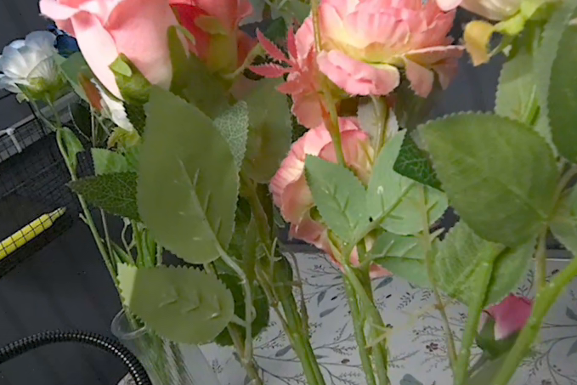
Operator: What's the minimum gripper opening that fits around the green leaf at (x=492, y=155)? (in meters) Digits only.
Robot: 0.034
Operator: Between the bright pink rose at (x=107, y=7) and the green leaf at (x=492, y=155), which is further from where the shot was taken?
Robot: bright pink rose
